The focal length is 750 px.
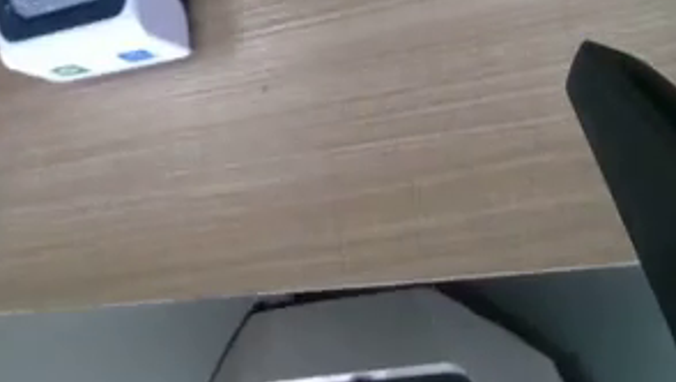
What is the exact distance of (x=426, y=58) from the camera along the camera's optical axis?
0.367 meters

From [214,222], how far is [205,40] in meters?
0.099

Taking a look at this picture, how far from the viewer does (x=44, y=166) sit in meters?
0.436

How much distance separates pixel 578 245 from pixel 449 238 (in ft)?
0.178

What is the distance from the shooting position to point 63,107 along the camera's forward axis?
0.431m

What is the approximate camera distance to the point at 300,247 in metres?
0.389

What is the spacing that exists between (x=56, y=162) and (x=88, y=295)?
8.2 centimetres

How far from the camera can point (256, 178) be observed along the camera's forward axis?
1.295ft

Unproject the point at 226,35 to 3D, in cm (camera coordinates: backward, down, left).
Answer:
(-39.7, -8.4, 6.0)

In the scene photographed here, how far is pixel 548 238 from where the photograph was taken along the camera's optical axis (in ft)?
1.166

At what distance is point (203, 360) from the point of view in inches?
48.34

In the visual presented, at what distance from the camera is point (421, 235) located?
371 mm

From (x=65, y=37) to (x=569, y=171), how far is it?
0.822 ft

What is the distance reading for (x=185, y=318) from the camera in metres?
1.235

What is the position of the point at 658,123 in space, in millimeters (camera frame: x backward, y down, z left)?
(-105, -9, -41)

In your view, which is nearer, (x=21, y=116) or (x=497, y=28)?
(x=497, y=28)

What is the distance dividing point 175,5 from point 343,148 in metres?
0.119

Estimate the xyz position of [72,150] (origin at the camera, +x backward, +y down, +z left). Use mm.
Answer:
(-429, -23, 158)

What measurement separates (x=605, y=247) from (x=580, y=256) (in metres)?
0.011

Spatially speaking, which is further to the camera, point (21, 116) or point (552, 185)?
point (21, 116)
